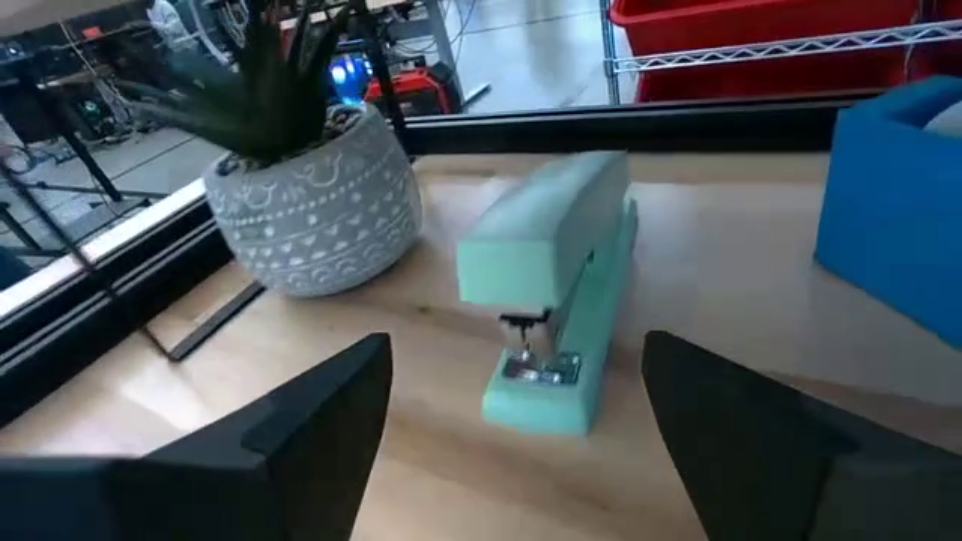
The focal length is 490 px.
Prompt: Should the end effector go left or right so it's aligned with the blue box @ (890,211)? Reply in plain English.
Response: To center on the blue box @ (890,211), the arm must translate right.

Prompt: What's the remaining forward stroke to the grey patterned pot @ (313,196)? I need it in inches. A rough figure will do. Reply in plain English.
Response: To be level with the grey patterned pot @ (313,196), the gripper must still advance 4 in.

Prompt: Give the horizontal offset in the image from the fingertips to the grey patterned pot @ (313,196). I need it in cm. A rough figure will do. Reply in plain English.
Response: Centering the tool tip on the grey patterned pot @ (313,196) calls for a sideways translation of 8 cm to the left.

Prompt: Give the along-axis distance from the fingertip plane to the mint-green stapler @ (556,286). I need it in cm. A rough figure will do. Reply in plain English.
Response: Depth-wise, along the approach, the mint-green stapler @ (556,286) lies in front of the fingers by 2 cm.

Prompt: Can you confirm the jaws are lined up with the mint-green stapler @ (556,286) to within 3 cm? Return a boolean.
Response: True

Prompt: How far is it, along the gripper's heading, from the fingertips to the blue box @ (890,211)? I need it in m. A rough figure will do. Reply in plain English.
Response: To be level with the blue box @ (890,211), the gripper must still advance 0.04 m.

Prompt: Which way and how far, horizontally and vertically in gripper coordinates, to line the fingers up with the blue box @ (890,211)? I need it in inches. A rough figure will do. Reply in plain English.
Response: The sideways and vertical offset from the gripper's axis to the blue box @ (890,211) is 4 in to the right and 1 in up.

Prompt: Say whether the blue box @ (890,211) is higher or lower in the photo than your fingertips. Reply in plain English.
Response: In the photo, the blue box @ (890,211) appears higher than the fingertips.

